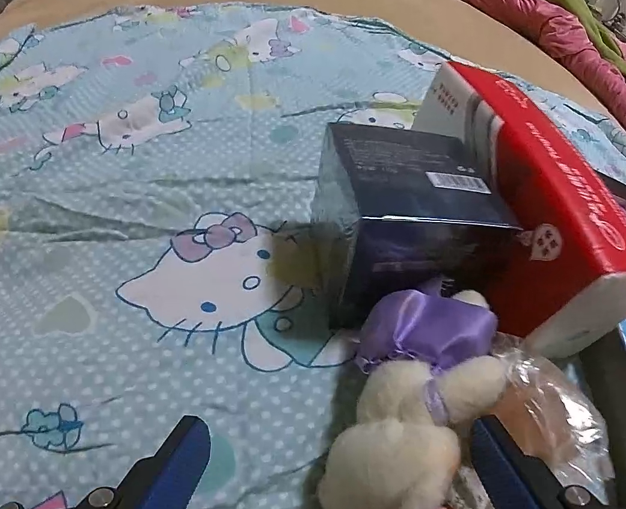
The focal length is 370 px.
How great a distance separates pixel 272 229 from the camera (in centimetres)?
19.9

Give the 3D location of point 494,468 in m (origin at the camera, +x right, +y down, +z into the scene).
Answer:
(0.050, 0.058, 0.080)

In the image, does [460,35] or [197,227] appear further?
[460,35]

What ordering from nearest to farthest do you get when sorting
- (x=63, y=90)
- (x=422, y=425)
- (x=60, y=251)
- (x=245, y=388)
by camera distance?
(x=422, y=425)
(x=245, y=388)
(x=60, y=251)
(x=63, y=90)

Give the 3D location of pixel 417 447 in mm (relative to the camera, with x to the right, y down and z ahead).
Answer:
(31, 56, 96)

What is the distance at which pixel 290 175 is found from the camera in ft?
0.750

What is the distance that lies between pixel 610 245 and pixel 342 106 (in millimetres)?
232

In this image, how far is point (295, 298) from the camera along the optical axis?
176mm

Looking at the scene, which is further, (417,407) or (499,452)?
(417,407)

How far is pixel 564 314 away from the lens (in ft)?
0.405

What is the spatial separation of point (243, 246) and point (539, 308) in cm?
14.4

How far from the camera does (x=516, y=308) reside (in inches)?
5.85

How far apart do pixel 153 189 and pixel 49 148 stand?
3.83 inches

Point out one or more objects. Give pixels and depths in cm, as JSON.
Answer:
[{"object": "blue box", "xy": [406, 218], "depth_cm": 13.0}, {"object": "plush", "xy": [406, 428], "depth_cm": 10.2}]

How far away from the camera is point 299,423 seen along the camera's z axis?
0.135m

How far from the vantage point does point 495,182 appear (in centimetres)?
16.4

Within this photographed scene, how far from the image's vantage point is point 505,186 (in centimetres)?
15.8

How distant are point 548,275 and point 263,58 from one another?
311 millimetres
